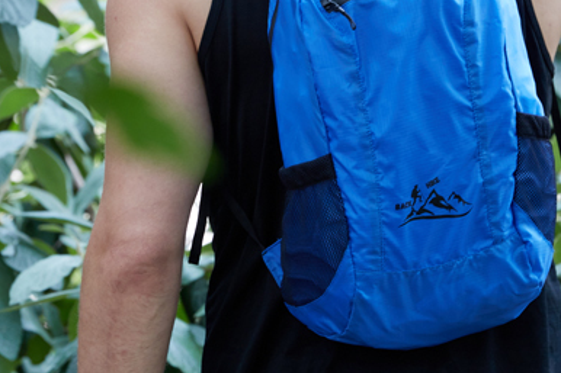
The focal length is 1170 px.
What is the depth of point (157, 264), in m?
1.099
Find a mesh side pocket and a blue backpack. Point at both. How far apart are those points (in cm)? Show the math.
Mesh side pocket: at (311, 231), depth ≈ 101.1 cm
Blue backpack: at (403, 113), depth ≈ 98.4 cm
Offset across the image ≈ 12.9 cm
Depth offset = 101.1 - 98.4 = 2.7 cm
Distance = sqrt(offset across the image^2 + depth offset^2) = sqrt(12.9^2 + 2.7^2) = 13.2 cm
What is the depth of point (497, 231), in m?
1.013
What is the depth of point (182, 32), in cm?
107.7
